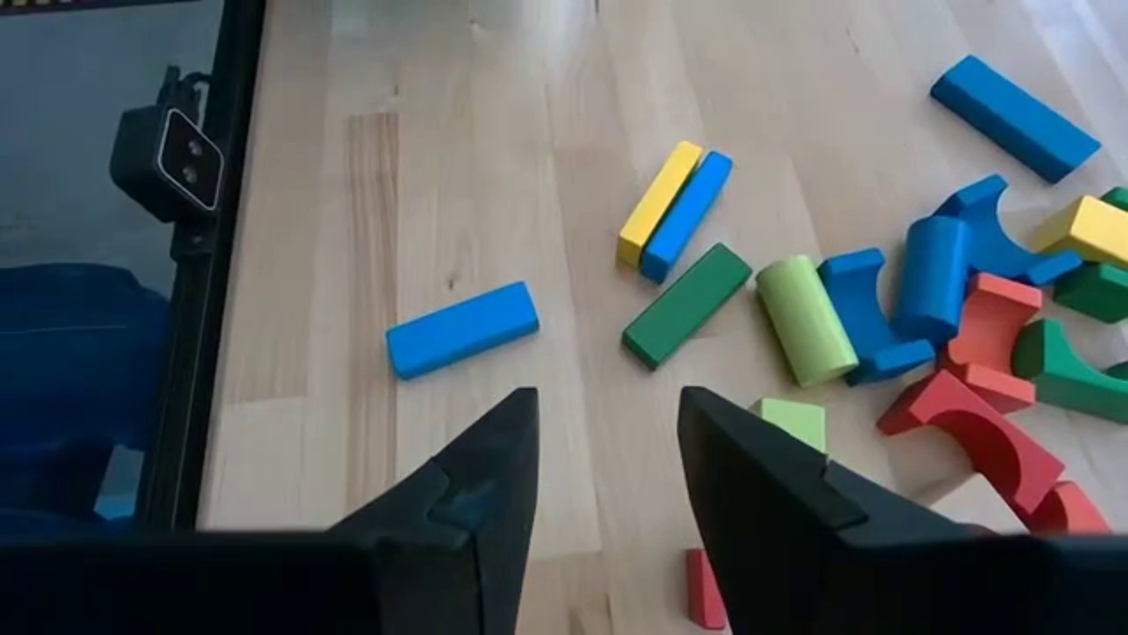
Which way should a wrist camera swing, left or right, to re-center its view from the light green cylinder block at (794, 293) to the blue bar at (490, 318)?
1: left
2: right
1
If the image were flipped so that left becomes right, which side of the blue bar at (490, 318) would the green bar at (707, 284) be on, right or left?
1: right
2: left
2
Moving sideways at a steady speed, the light green cylinder block at (794, 293) would exit the picture quickest by heading which way, right or left?
1: left
2: right
2
